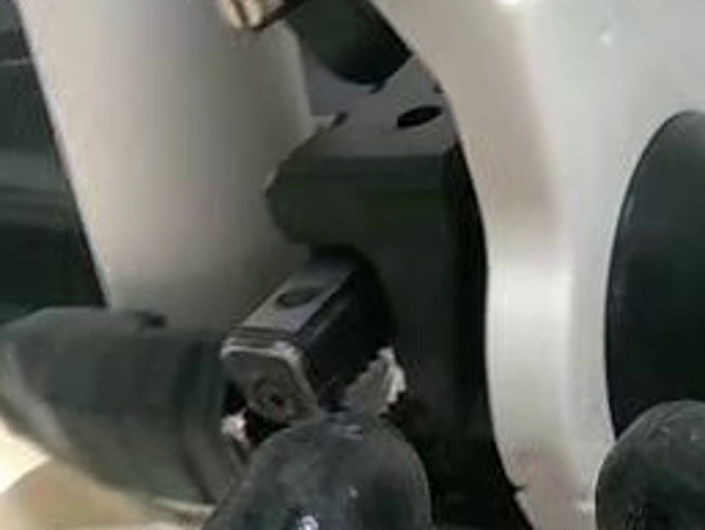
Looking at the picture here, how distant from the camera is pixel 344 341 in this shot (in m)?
0.12

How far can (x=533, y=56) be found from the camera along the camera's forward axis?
0.328 ft

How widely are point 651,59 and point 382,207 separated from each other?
0.03m

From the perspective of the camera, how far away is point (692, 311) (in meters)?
0.11

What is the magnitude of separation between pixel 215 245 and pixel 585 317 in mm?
52

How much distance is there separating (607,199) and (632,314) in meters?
0.01

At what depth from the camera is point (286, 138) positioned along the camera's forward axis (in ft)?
0.46

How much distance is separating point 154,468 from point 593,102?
70 mm

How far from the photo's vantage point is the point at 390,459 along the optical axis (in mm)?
92

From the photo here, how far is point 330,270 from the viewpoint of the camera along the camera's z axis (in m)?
0.12

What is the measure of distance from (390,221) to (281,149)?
0.083 feet

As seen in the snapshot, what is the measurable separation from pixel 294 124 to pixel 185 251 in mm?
21

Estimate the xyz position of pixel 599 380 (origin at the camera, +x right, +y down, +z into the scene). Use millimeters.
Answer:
(25, 12, 112)

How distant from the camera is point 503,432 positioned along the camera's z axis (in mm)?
115

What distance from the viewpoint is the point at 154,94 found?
134mm

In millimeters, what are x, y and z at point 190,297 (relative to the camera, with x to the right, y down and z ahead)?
(-21, 5, 145)

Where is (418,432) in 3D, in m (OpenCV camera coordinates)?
(0.008, 0.020, 0.131)

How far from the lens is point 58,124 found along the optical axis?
0.15 meters
